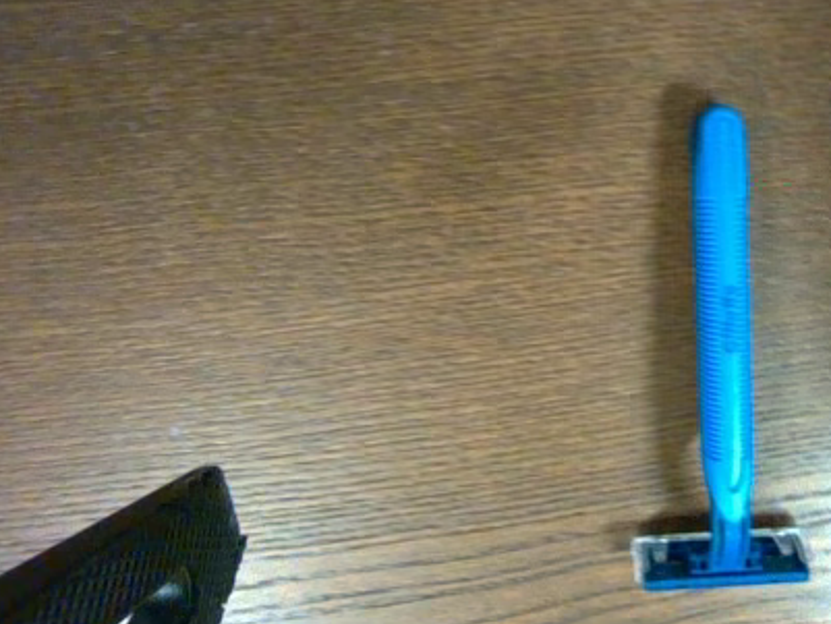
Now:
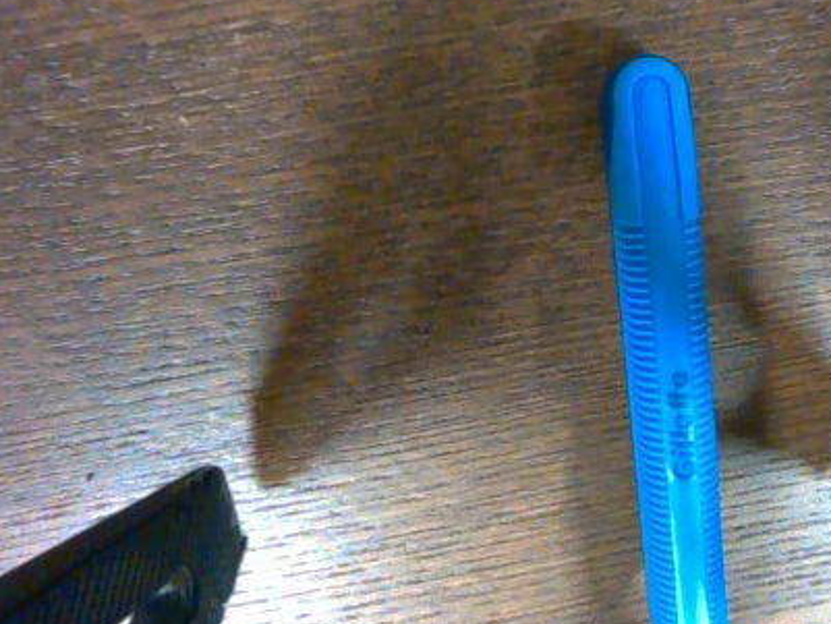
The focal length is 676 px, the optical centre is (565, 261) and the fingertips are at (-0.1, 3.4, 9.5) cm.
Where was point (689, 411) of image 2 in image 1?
[734, 309]
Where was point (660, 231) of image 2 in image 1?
[724, 202]
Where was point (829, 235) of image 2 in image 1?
[821, 219]
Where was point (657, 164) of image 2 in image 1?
[725, 165]
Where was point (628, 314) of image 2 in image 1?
[700, 251]
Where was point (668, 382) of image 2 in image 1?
[722, 291]
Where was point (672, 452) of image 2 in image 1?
[724, 336]
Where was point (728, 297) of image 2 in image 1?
[758, 254]
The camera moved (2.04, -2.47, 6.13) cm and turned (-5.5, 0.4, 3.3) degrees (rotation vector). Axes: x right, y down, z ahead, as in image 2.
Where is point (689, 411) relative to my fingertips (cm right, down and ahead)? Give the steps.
Match in image 1: (734, 309)
Lens distortion: small
Corrected for the turn = (734, 309) rotated by (5.5, -0.4, -3.3) degrees = (729, 234)
Parallax in y = 234 - 411 = -177 px
Pixels from centre = 234 - 261 = -27 px
Depth = (focal length * move down - pixels from centre * move ahead) / parallax = (676 * (-2.47) - (-27) * 6.13) / (-177) = (-1669.72 - (-165.51)) / (-177) = -1504.21 / (-177) = 8.5 cm
Right of the camera = (x - centre x) * depth / focal length = (689 - 565) * 8.5 / 676 = 1.6 cm
Down from the camera = (y - centre y) * depth / focal length = (411 - 261) * 8.5 / 676 = 1.9 cm
Offset = (right, down, depth) - fingertips = (1.6, 1.9, 8.5) - (-0.1, 3.4, 9.5) = (1.7, -1.5, -1.0) cm
Between the fingers? no
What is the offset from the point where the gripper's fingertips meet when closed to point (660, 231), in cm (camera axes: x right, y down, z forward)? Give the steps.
Match in image 1: (724, 202)
Lens distortion: small
Corrected for the turn = (724, 202) rotated by (5.5, -0.4, -3.3) degrees = (716, 127)
Parallax in y = 127 - 231 = -104 px
Pixels from centre = 127 - 261 = -134 px
Depth = (focal length * move down - pixels from centre * move ahead) / parallax = (676 * (-2.47) - (-134) * 6.13) / (-104) = (-1669.72 - (-821.42)) / (-104) = -848.3 / (-104) = 8.2 cm
Right of the camera = (x - centre x) * depth / focal length = (660 - 565) * 8.2 / 676 = 1.2 cm
Down from the camera = (y - centre y) * depth / focal length = (231 - 261) * 8.2 / 676 = -0.4 cm
Offset = (right, down, depth) - fingertips = (1.2, -0.4, 8.2) - (-0.1, 3.4, 9.5) = (1.3, -3.8, -1.3) cm
Between the fingers? no
